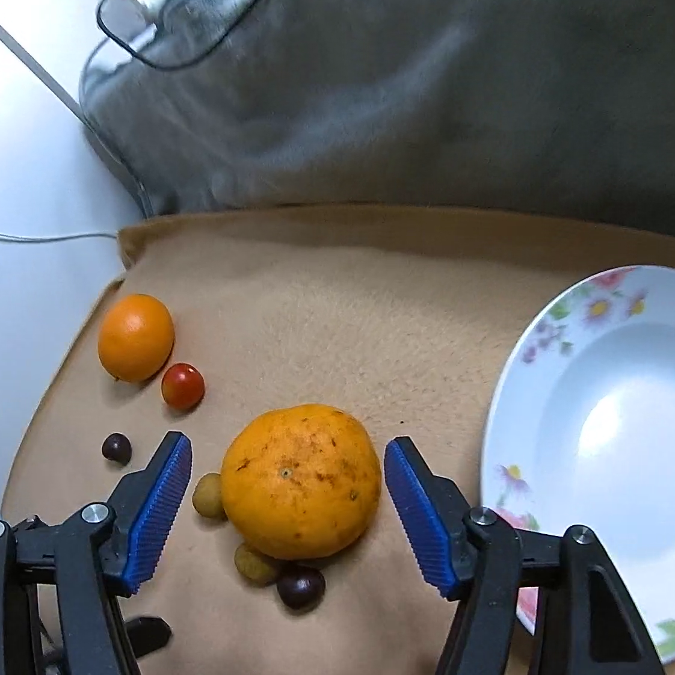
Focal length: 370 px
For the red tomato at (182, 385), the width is 1.3 inches.
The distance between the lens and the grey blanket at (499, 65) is 4.2 inches.
